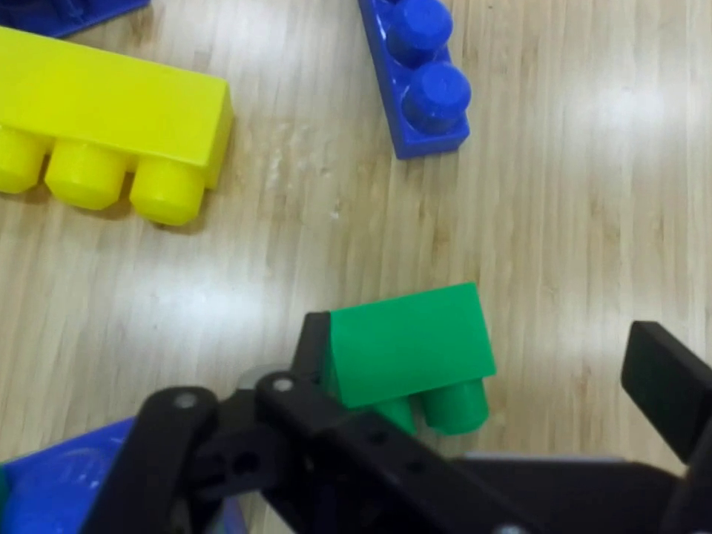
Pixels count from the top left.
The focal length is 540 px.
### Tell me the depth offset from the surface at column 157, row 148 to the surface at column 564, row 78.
About 58 millimetres.

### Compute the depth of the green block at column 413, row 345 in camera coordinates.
Looks like 206 millimetres.

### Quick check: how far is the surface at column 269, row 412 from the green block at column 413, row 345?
Looks like 106 millimetres.

